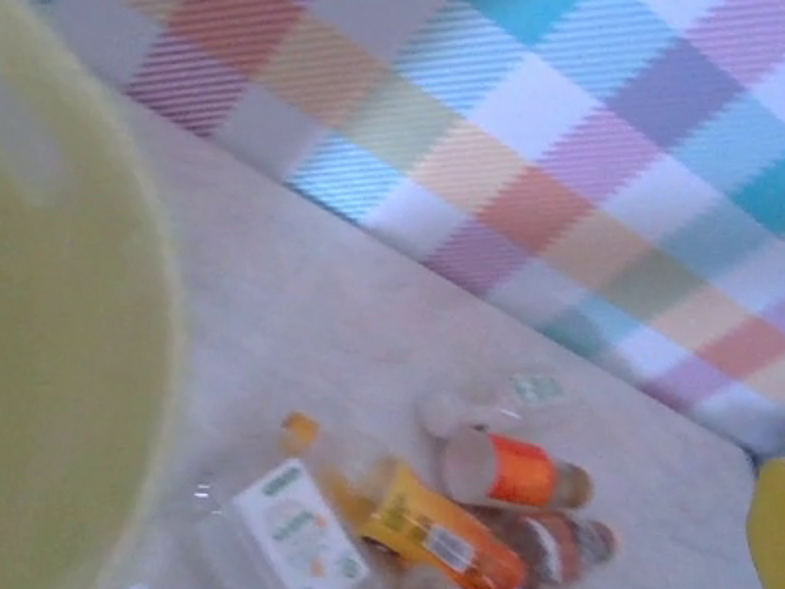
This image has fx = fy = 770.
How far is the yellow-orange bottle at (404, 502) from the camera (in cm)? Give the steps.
Real size ≈ 5.2 cm
Edge pixels: (374, 540), (421, 481)
Apparent size = √((421 − 374)² + (540 − 481)²) = 75 px
Depth = focal length × real size / apparent size = 770 × 5.2 / 75 = 53.4 cm
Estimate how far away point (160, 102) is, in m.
0.703
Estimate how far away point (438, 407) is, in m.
0.651
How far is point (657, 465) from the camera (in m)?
0.862
